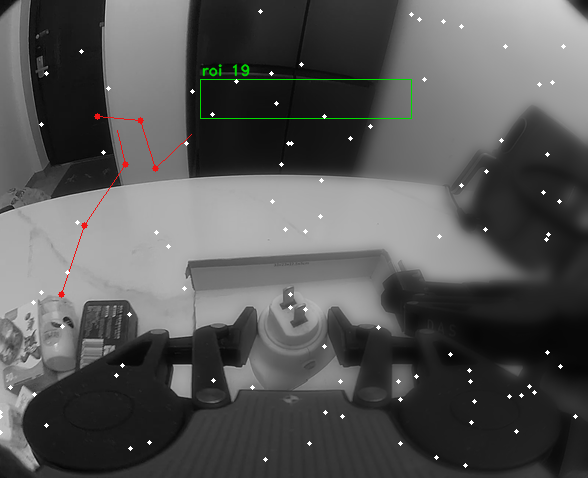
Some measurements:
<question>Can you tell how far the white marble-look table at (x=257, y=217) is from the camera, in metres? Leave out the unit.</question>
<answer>0.404</answer>
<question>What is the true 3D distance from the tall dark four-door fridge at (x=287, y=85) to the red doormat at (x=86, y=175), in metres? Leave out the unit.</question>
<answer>1.600</answer>
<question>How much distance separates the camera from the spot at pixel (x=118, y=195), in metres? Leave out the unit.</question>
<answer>0.395</answer>
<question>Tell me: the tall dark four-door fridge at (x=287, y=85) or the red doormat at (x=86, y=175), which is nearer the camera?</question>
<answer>tall dark four-door fridge</answer>
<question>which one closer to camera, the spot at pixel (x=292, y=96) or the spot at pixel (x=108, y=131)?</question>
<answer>spot at pixel (x=292, y=96)</answer>
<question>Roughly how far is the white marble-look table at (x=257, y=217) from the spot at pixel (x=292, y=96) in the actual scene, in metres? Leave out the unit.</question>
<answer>0.906</answer>
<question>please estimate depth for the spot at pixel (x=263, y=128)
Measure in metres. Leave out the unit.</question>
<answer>1.146</answer>
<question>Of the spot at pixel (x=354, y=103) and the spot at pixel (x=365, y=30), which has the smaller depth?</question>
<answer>spot at pixel (x=365, y=30)</answer>
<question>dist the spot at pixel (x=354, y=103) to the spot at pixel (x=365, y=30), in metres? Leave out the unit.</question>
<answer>0.370</answer>
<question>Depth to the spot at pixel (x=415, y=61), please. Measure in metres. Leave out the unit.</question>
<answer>0.866</answer>
